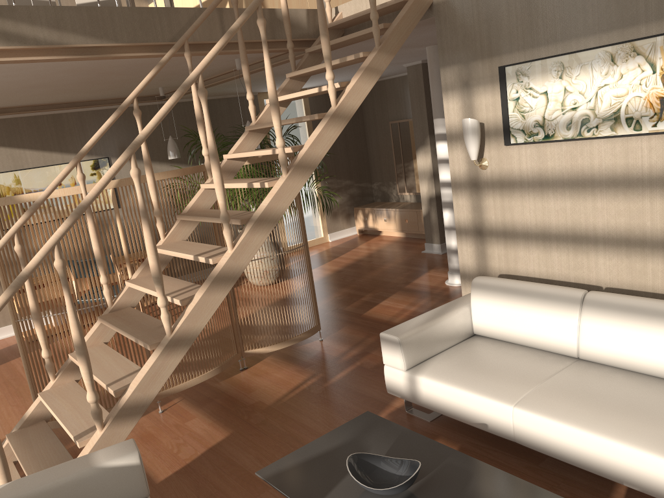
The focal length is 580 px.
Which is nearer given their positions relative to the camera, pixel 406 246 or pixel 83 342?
pixel 83 342

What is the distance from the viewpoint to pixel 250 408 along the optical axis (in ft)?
12.8

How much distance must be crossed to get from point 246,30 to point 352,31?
0.86 metres

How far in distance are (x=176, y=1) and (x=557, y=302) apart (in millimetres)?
5550

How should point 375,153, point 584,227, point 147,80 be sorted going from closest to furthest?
point 584,227, point 147,80, point 375,153

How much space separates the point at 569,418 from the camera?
2532 millimetres

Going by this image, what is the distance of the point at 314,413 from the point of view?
371 centimetres

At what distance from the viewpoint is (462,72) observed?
3.80m

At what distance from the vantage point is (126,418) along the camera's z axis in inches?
109

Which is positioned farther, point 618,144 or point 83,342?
point 618,144

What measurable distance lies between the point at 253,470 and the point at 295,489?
801 mm

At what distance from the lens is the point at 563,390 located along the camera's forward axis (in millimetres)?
2748

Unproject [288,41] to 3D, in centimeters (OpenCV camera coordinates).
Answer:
(-32, -154, 429)

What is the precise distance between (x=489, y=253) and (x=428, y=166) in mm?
3417

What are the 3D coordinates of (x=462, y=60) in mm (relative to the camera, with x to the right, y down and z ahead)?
(856, -1240, 3785)

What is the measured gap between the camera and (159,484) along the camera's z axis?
317 cm

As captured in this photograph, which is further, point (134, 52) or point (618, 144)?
point (134, 52)

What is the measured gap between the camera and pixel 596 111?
125 inches

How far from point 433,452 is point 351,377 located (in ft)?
5.32

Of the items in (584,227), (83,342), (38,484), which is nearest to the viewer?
(38,484)

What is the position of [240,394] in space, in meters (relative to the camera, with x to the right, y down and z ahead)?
(-0.66, 1.05, 4.14)

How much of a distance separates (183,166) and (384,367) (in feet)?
16.8

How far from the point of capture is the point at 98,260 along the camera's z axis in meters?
3.54
